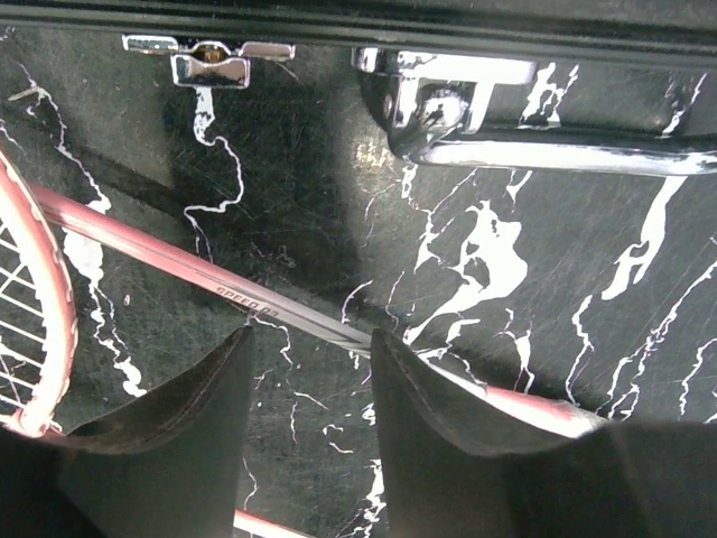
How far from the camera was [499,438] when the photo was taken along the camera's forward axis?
0.223 feet

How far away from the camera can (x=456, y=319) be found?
0.176 metres

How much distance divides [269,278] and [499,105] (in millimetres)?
82

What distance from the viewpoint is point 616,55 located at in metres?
0.090

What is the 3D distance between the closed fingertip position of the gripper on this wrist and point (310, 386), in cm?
4.1

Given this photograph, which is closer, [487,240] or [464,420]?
[464,420]

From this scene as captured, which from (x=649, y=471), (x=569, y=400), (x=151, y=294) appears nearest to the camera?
(x=649, y=471)

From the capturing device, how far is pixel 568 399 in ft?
0.705

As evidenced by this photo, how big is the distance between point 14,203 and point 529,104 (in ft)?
0.414

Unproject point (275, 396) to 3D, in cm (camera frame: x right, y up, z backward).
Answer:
(-3.2, -4.8, -18.2)

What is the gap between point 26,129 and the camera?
11.2 centimetres

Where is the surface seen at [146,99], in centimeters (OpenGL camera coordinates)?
(-5.2, 4.2, -11.4)

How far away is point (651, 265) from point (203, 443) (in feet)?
0.543

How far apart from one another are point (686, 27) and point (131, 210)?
0.425 ft

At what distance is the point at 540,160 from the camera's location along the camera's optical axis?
13.6cm

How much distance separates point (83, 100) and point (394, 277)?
102 millimetres

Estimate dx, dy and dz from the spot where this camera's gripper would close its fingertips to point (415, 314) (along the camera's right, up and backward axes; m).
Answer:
(0.034, 0.006, -0.023)

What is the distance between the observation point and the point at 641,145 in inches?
5.55

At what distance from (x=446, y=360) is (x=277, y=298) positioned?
2.81 inches

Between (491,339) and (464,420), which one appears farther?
(491,339)

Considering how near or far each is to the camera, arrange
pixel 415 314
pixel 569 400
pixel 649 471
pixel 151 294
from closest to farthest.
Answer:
pixel 649 471, pixel 151 294, pixel 415 314, pixel 569 400

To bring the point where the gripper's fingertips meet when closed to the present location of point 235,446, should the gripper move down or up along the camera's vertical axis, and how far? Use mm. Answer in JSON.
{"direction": "down", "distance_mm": 18}

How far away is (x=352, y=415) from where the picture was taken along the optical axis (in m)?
0.197

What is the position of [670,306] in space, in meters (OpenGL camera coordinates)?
(0.117, -0.014, -0.192)

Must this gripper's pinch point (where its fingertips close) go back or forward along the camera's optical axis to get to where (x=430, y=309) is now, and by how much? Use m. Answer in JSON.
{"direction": "forward", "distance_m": 0.023}

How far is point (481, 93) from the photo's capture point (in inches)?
3.72
